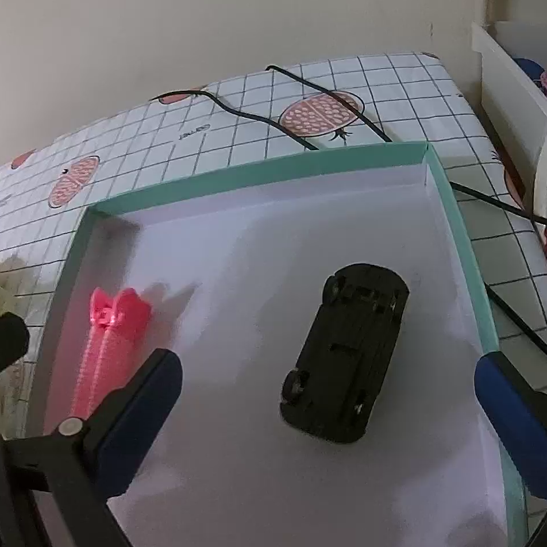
distance the small black toy car at (x=330, y=394) and the pink ribbed hair roller at (x=119, y=321)
=> About 12 centimetres, straight-line.
Can I get the width of the small black toy car at (x=330, y=394)?
=> 3 centimetres, roughly.
closer one? the pink ribbed hair roller at (x=119, y=321) / the small black toy car at (x=330, y=394)
=> The small black toy car is closer.
